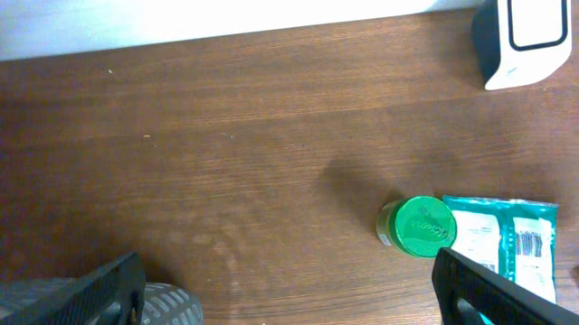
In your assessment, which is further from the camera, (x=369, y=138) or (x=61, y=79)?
(x=61, y=79)

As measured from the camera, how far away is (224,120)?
43.9 cm

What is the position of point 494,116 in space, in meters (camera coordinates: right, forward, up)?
(0.294, 0.420, 0.067)

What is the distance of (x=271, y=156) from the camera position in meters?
0.424

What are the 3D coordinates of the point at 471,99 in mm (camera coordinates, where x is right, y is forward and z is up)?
(265, 427, 93)

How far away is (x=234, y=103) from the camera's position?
44.4 centimetres

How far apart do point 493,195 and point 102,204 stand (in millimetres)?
548

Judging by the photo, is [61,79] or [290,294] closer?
[290,294]

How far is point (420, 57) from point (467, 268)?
0.438 metres

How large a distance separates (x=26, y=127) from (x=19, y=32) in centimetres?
13.9

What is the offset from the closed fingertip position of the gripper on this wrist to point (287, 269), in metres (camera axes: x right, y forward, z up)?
(-0.004, 0.294, -0.108)

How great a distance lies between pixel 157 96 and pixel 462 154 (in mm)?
459

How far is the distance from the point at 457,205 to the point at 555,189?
0.143 meters

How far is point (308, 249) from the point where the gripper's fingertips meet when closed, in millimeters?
310

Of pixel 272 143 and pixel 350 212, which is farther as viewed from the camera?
pixel 272 143

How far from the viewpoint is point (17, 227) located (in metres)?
0.419

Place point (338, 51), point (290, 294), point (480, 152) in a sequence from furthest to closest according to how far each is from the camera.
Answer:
1. point (338, 51)
2. point (480, 152)
3. point (290, 294)

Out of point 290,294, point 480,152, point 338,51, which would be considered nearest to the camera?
point 290,294

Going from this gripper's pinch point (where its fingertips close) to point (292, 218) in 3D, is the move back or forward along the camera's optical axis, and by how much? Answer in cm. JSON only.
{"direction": "forward", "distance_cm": 30.8}

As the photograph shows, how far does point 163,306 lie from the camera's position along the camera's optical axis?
27.1cm

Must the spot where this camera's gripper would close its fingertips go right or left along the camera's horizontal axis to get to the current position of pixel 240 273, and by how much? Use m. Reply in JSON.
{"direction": "left", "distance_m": 0.066}

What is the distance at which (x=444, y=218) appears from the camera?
0.312 m

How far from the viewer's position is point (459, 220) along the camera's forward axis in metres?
0.373

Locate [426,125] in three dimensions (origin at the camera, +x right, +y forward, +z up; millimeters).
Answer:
(196, 422, 54)

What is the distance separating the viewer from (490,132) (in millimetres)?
415

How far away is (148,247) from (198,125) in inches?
7.37

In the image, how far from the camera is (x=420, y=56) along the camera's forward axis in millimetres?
446
